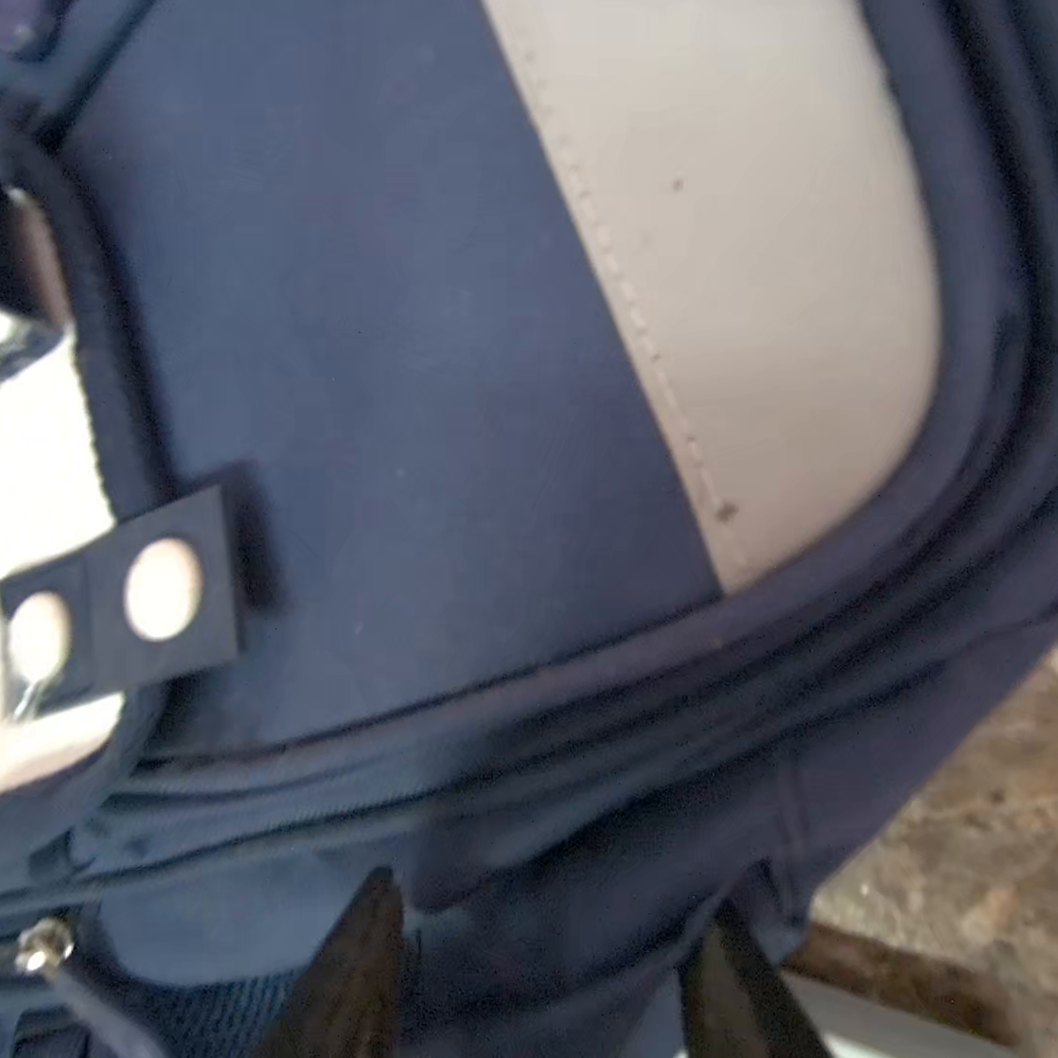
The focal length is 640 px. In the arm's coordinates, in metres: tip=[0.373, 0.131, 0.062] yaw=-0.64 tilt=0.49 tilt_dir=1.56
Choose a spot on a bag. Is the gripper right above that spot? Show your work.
Bag: at (364, 365)
Spot straight below the gripper: (523, 855)
Offset right in the picture ~ -0.024 m
Offset up in the picture ~ 0.068 m
Picture right, in the arm's axes = (cos(yaw), sin(yaw)) = (cos(-0.64), sin(-0.64)) = (0.802, -0.597)
Picture up, in the arm's axes = (-sin(yaw), cos(yaw)) = (0.597, 0.802)
Move = offset right * picture right + offset up * picture up = -0.024 * (0.802, -0.597) + 0.068 * (0.597, 0.802) = (0.021, 0.069) m
New position = tip + move = (0.373, 0.131) + (0.021, 0.069) = (0.394, 0.200) m
Length of the move = sqrt(0.021**2 + 0.069**2) = 0.072 m
Lined up (within 0.02 m)? 0.072 >= 0.02, so no
